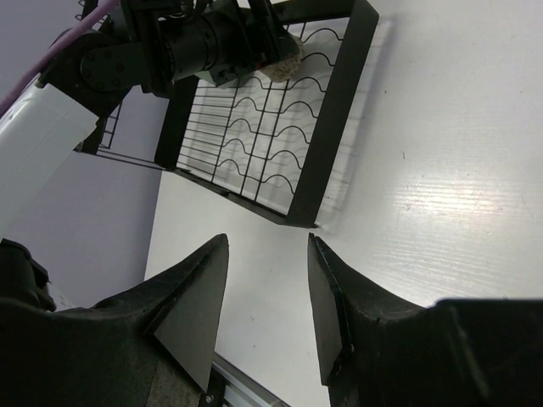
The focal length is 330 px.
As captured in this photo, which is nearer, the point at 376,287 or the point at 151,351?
the point at 151,351

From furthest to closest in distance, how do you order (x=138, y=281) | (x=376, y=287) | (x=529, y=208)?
(x=138, y=281)
(x=529, y=208)
(x=376, y=287)

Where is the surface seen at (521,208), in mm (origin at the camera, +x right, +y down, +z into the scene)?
(215, 6, 292)

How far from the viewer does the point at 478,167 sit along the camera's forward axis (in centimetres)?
32.1

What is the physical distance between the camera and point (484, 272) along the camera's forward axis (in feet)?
0.998

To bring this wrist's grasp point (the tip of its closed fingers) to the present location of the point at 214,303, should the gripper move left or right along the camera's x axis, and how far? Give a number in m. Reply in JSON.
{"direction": "left", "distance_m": 0.018}

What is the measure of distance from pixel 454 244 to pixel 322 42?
1.049 feet

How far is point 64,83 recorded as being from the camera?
273mm

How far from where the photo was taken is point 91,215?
2.410 feet

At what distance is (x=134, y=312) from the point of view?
0.214 ft

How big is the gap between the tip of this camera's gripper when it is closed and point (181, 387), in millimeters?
74

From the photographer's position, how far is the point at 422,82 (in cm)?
37.2

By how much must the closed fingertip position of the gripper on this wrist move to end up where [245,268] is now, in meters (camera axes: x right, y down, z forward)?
(-0.047, 0.089, 0.389)

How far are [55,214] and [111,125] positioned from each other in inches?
8.88

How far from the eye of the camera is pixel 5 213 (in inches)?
11.61

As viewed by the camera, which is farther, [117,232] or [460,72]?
[117,232]

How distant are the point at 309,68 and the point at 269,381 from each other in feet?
1.471

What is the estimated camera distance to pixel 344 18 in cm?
44.2

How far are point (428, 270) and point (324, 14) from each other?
355mm

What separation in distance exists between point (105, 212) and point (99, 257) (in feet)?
0.339

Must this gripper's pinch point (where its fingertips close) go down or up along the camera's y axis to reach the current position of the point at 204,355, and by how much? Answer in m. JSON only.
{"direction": "down", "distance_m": 0.031}

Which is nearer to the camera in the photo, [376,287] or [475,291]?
[376,287]

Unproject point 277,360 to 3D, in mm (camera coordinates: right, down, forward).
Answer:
(-2, 223, 464)

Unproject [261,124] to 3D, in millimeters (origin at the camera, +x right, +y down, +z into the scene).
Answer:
(-26, -123, 533)

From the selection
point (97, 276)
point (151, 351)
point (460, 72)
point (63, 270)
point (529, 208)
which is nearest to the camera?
point (151, 351)

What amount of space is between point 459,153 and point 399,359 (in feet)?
1.116

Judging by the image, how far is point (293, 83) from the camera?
49.3cm
